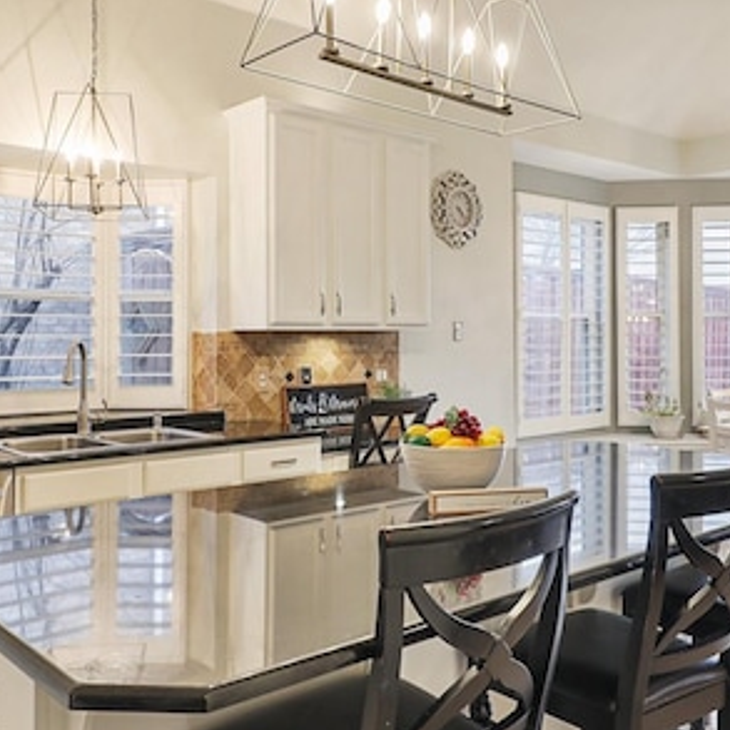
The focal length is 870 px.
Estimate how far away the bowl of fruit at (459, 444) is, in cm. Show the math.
Edge pixels: (400, 449), (505, 449)
Physical size ≈ 28.2 cm
Size in pixels = 505 − 400 = 105 px
Distance = focal length × physical size / size in pixels = 870 × 28.2 / 105 = 233.7 cm
